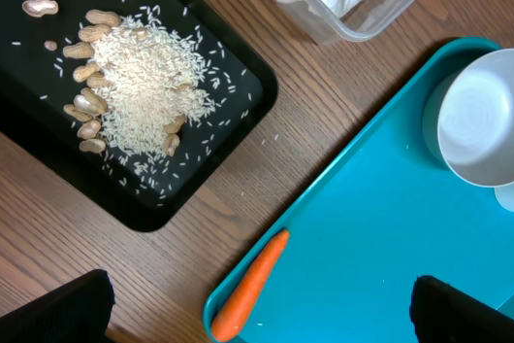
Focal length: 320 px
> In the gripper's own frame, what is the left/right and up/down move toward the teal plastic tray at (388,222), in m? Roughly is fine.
right: 0.14 m / down: 0.12 m
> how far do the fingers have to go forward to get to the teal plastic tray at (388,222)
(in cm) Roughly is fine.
approx. 21 cm
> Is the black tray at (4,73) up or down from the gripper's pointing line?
up
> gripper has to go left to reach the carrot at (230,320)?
yes
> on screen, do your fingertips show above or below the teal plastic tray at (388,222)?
below
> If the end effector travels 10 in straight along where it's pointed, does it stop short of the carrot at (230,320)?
no
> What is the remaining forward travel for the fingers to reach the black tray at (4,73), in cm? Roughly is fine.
approx. 22 cm
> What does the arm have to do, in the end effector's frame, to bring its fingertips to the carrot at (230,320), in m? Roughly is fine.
left: 0.03 m / down: 0.20 m / forward: 0.15 m
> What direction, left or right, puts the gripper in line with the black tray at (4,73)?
left
